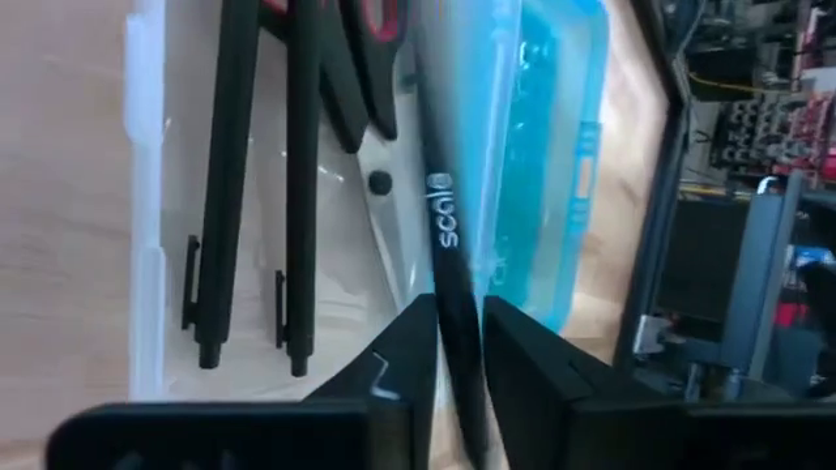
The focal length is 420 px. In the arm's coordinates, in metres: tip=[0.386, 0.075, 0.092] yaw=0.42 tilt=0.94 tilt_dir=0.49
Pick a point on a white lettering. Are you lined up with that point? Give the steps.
White lettering: pixel (447, 221)
Where the gripper would land if it went straight down: (273, 255)
Gap right in the picture ≈ -0.001 m
Gap up in the picture ≈ 0.024 m
Picture right, in the arm's axes = (cos(yaw), sin(yaw)) = (cos(0.42), sin(0.42)) = (0.913, 0.408)
Picture up, in the arm's axes = (-sin(yaw), cos(yaw)) = (-0.408, 0.913)
Move = gap right × picture right + gap up × picture up = -0.001 × (0.913, 0.408) + 0.024 × (-0.408, 0.913) = (-0.011, 0.022) m
Target = tip + move = (0.386, 0.075) + (-0.011, 0.022) = (0.375, 0.097) m
Distance to move = √((-0.011)² + 0.022²) = 0.025 m
Lined up (within 0.02 m)? 0.025 ≥ 0.02, so no
